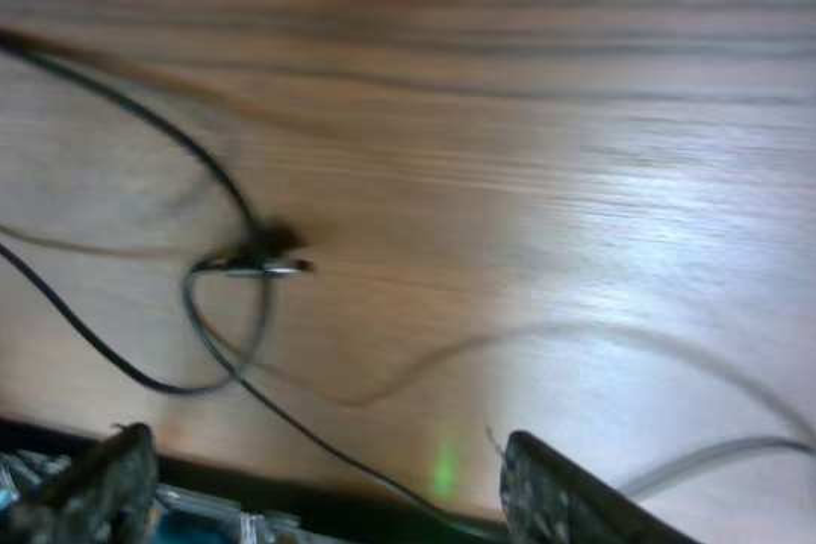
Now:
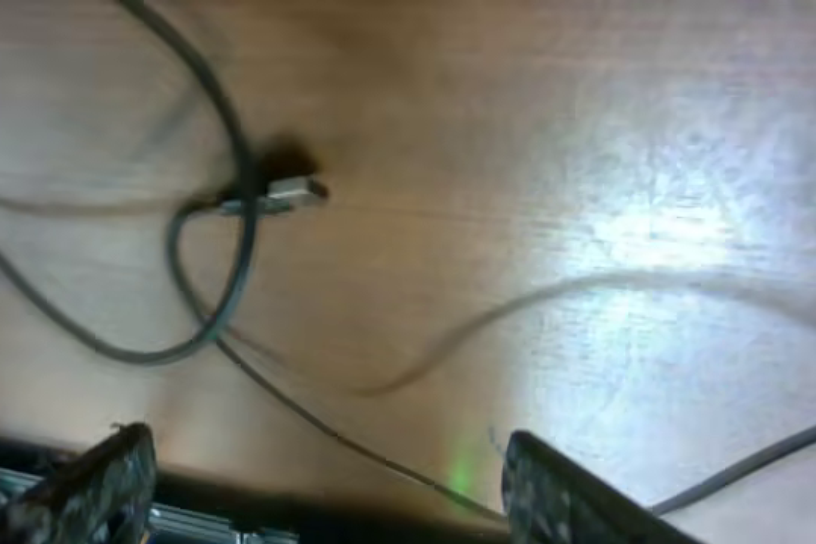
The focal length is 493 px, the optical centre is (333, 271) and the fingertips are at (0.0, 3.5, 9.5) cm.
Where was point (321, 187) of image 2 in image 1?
[307, 262]
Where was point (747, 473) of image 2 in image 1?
[679, 471]
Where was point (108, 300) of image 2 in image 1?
[132, 326]
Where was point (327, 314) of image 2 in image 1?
[315, 346]
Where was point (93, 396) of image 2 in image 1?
[115, 397]
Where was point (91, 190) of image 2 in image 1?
[119, 242]
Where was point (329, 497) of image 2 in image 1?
[330, 484]
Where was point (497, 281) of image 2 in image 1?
[450, 329]
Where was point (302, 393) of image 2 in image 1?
[296, 402]
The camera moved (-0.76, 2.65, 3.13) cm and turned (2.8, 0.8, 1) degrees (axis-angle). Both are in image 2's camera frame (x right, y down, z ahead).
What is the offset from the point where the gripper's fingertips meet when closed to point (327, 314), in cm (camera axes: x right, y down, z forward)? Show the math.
Same point in image 1: (315, 346)
Lens distortion: small
With the camera's turn undone = (315, 346) rotated by (-2.8, -0.8, -1) degrees = (309, 371)
Parallax in y = 371 - 314 = 57 px
Pixels from centre = 371 - 271 = 100 px
Depth = (focal length × move down - pixels from centre × move ahead) / parallax = (493 × 2.65 - 100 × 3.13) / 57 = (1306.45 - 313) / 57 = 993.45 / 57 = 17.4 cm
Right of the camera = (x - centre x) × depth / focal length = (327 - 333) × 17.4 / 493 = -0.2 cm
Down from the camera = (y - centre y) × depth / focal length = (314 - 271) × 17.4 / 493 = 1.5 cm
From the fingertips = (right, down, depth) - fingertips = (-0.2, 1.5, 17.4) - (0.0, 3.5, 9.5) = (-0.2, -2.0, 7.9) cm
Between the fingers? no
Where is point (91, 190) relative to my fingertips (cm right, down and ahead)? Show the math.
Same point in image 1: (119, 242)
Lens distortion: small
With the camera's turn undone = (119, 242) rotated by (-2.8, -0.8, -1) degrees = (111, 270)
Parallax in y = 270 - 190 = 80 px
Pixels from centre = 270 - 271 = -1 px
Depth = (focal length × move down - pixels from centre × move ahead) / parallax = (493 × 2.65 - (-1) × 3.13) / 80 = (1306.45 - (-3.13)) / 80 = 1309.58 / 80 = 16.4 cm
Right of the camera = (x - centre x) × depth / focal length = (91 - 333) × 16.4 / 493 = -8.1 cm
Down from the camera = (y - centre y) × depth / focal length = (190 - 271) × 16.4 / 493 = -2.7 cm
From the fingertips = (right, down, depth) - fingertips = (-8.1, -2.7, 16.4) - (0.0, 3.5, 9.5) = (-8.1, -6.2, 6.9) cm
Between the fingers? no
